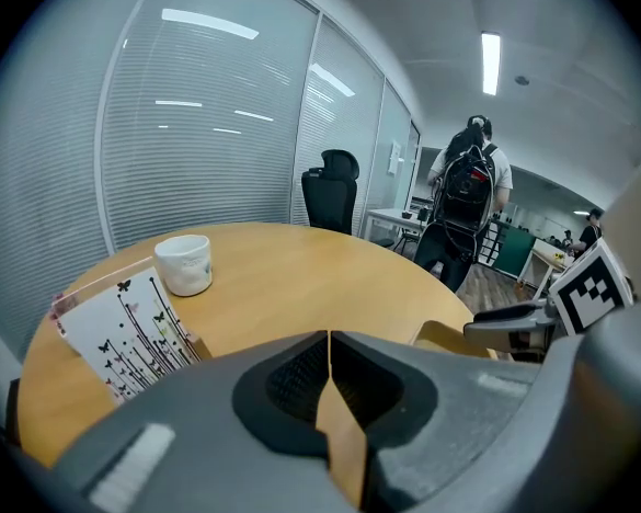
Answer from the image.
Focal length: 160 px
Camera-to-spot at pixel [224, 230] range? Use m.
about 0.585 meters
how much behind the tray at [460, 340] is the spot at pixel [353, 306]
Use m.
about 0.105 meters
How far away from the viewer does the spot at pixel [192, 309] sit? Use m.
about 0.219 meters
Please compare the spot at pixel [351, 298] and the spot at pixel [283, 103] and say which is nearer to the camera.
the spot at pixel [351, 298]
how about the spot at pixel [356, 224], is it farther than 1.4 meters from the camera
Yes or no?
yes
